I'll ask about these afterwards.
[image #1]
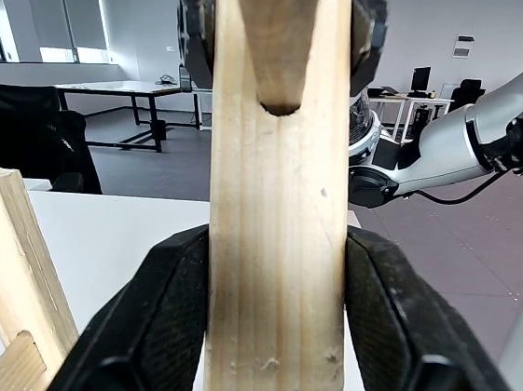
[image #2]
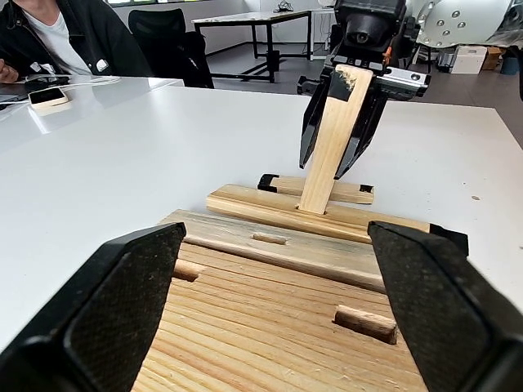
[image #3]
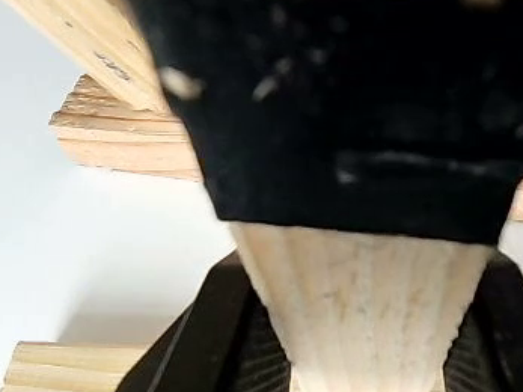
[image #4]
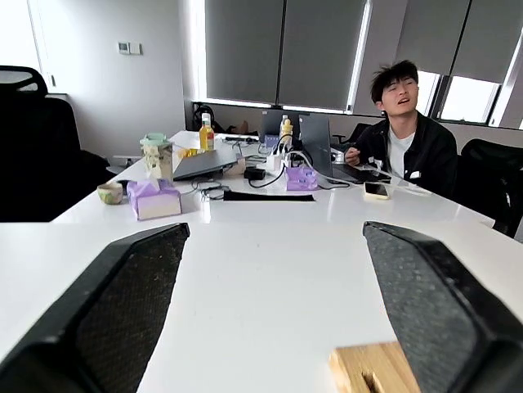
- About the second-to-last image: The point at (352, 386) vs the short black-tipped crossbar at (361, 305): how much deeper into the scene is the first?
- 22 millimetres
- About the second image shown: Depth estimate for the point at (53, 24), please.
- 825 millimetres
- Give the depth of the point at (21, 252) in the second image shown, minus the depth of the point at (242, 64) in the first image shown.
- 159 millimetres
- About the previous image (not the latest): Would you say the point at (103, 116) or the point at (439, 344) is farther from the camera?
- the point at (103, 116)
